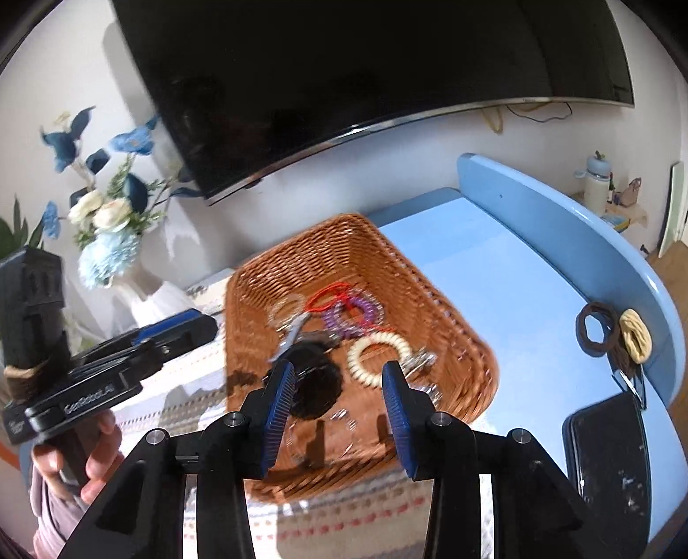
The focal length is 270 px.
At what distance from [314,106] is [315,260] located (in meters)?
0.195

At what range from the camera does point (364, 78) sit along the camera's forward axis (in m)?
0.248

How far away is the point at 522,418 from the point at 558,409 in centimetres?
3.5

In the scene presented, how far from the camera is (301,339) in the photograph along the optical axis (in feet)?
0.796

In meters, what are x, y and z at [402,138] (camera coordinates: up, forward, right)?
(0.231, 0.394, 0.095)

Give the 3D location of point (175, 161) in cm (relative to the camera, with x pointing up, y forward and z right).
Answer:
(17.4, 31.0, -24.0)

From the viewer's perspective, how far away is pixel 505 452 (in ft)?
0.198

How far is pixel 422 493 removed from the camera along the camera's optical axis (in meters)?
0.146

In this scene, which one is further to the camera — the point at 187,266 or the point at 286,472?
the point at 187,266

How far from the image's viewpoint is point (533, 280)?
248 mm

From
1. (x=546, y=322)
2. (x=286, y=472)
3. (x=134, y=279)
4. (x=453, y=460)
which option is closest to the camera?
(x=453, y=460)

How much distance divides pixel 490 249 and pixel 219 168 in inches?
13.58

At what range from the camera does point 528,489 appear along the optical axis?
1.64 inches

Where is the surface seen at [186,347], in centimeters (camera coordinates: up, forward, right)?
(-4.0, 14.1, -9.6)

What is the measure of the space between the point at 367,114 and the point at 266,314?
272 millimetres

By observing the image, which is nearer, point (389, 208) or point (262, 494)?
point (262, 494)

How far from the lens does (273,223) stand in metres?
0.443

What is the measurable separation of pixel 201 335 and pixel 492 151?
1.757 ft

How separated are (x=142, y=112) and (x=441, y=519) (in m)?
0.513

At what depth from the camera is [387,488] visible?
0.158m

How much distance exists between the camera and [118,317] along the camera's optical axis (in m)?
0.469

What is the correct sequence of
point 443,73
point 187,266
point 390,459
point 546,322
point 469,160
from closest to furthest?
point 390,459 → point 546,322 → point 443,73 → point 469,160 → point 187,266

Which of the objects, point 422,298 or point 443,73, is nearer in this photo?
point 422,298
